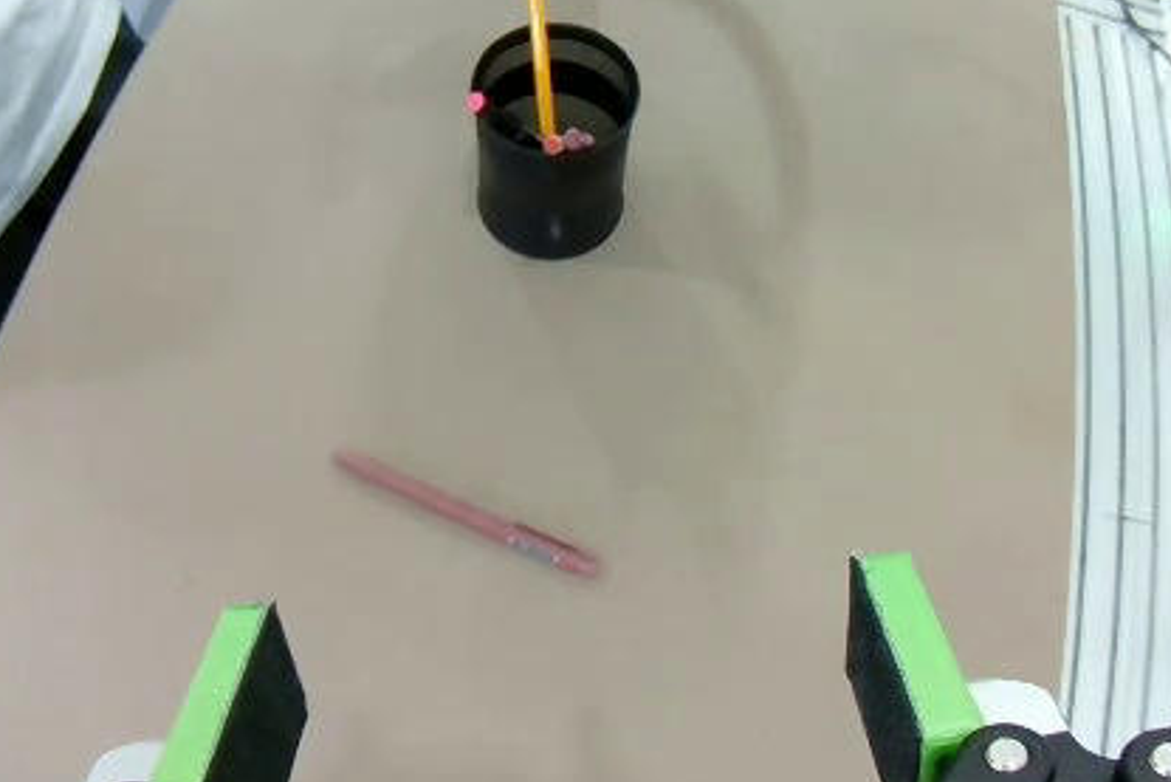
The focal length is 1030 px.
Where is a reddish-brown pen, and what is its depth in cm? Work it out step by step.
Pixel: (469, 512)
Edges: (335, 458), (599, 572)
Apparent size = sqrt((599 - 335)^2 + (572 - 458)^2) = 288 px
True size: about 14.3 cm
Distance = focal length * true size / apparent size = 1030 * 14.3 / 288 = 51.1 cm
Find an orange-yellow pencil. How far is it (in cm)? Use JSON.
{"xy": [537, 18], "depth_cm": 47.9}
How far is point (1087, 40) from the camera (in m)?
0.836
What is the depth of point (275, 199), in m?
0.573
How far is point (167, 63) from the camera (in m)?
0.616
